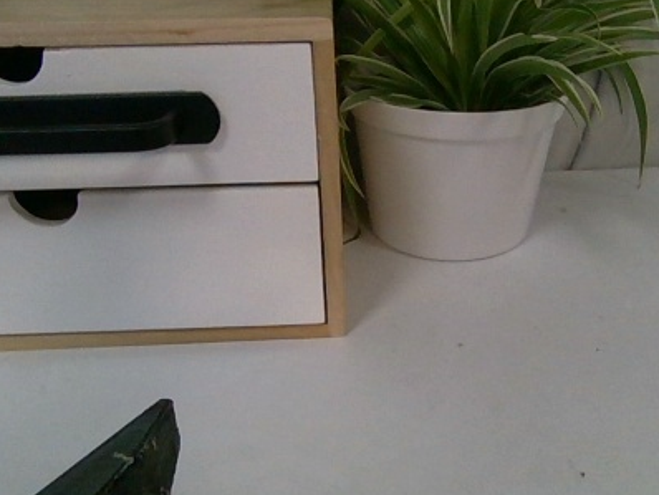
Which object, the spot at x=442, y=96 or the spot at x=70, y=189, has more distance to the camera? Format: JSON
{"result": "spot at x=442, y=96"}
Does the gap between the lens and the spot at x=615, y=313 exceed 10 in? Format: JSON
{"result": true}
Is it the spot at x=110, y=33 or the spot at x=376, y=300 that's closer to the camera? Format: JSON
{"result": "spot at x=110, y=33"}
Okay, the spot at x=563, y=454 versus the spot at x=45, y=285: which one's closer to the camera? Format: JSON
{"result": "spot at x=563, y=454"}
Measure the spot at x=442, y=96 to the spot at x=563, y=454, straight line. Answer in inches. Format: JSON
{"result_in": 11.2}
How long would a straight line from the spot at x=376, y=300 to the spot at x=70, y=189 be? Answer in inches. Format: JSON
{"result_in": 8.8}
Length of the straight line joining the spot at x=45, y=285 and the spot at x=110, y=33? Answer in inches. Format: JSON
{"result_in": 6.8}
